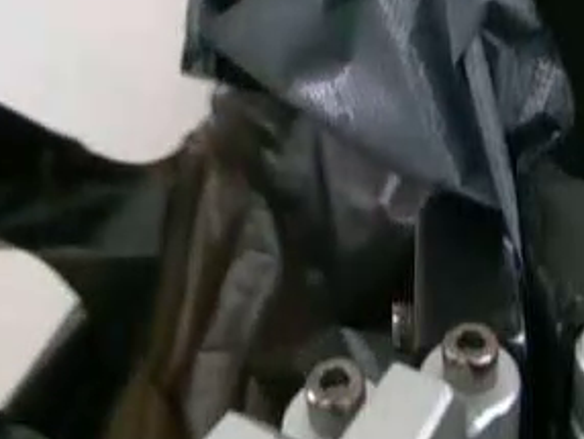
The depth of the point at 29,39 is 51.7 centimetres.
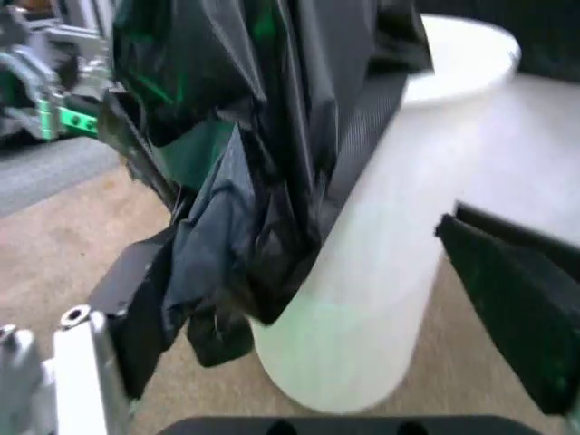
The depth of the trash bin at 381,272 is 21.3 centimetres.
